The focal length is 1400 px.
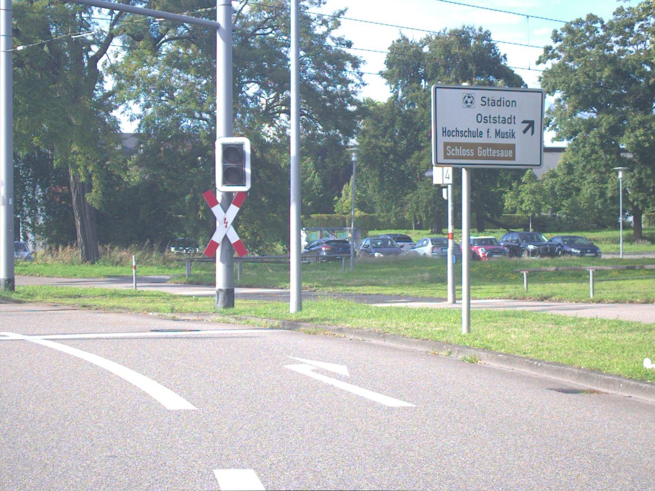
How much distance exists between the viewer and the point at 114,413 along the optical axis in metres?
11.4

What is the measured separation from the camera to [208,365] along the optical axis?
15736 millimetres

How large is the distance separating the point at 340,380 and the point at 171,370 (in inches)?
79.7

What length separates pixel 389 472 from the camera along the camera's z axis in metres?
8.78

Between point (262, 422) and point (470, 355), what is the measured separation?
6.34 m

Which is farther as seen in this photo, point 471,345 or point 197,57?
point 197,57

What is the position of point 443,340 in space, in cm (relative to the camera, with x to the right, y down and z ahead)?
(150, 122, 1815)

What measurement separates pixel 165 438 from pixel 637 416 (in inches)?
166

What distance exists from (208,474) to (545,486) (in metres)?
2.06

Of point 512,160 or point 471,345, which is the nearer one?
point 471,345

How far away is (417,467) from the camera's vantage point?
29.6 ft

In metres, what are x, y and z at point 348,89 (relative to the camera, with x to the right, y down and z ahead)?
(0.81, -6.02, 54.47)

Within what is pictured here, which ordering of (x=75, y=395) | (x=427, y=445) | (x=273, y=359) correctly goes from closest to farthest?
(x=427, y=445)
(x=75, y=395)
(x=273, y=359)

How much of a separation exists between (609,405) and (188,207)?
42847 millimetres

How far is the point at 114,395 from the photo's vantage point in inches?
502

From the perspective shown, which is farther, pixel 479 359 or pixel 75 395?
pixel 479 359

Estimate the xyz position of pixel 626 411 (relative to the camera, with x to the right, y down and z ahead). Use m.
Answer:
(2.56, 1.41, 12.05)

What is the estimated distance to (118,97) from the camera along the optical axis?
44717 mm

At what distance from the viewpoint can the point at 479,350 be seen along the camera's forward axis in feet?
55.5

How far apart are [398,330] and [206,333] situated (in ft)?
9.59

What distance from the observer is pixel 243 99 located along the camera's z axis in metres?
50.1

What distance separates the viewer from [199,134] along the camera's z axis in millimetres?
52799

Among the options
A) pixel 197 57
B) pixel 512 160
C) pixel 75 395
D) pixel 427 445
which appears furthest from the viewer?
pixel 197 57
